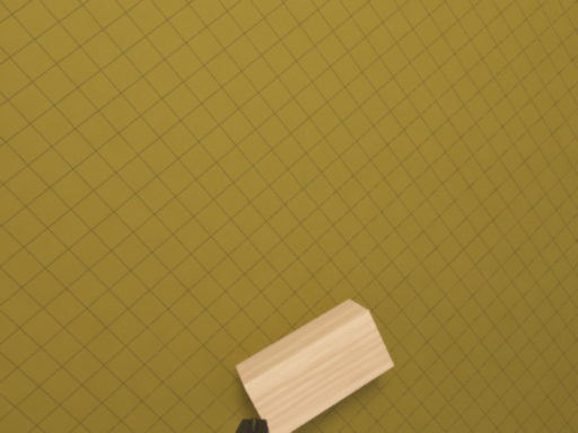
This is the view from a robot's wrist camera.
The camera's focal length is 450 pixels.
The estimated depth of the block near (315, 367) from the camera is 23.6 cm.
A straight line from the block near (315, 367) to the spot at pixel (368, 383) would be 5.6 cm long.
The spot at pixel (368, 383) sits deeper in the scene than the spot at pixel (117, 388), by 3.9 cm.
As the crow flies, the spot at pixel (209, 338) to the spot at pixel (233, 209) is 7.2 cm.
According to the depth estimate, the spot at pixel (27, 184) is 21.7 cm from the camera.
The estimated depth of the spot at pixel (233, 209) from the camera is 24.4 cm.
